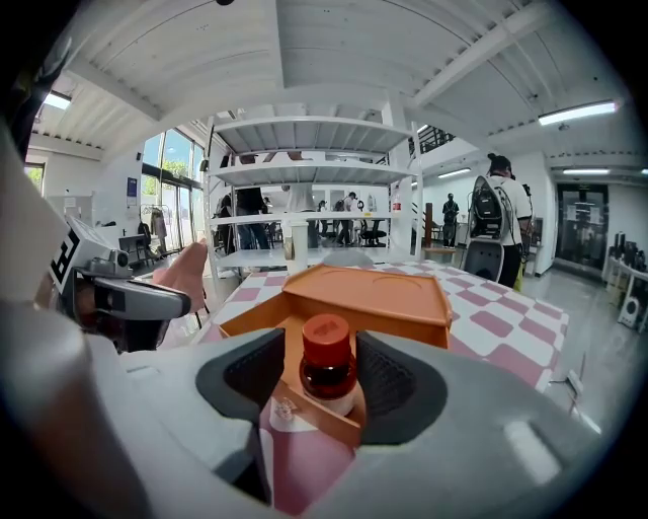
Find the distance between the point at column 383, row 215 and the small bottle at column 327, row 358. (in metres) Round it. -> 1.4 m
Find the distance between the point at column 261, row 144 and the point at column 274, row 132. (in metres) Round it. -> 0.3 m
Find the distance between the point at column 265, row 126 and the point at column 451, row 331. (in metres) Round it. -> 1.7 m
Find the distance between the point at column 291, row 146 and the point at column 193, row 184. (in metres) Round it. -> 6.1 m
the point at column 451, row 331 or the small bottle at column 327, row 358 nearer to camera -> the small bottle at column 327, row 358
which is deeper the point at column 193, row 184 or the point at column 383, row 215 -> the point at column 193, row 184
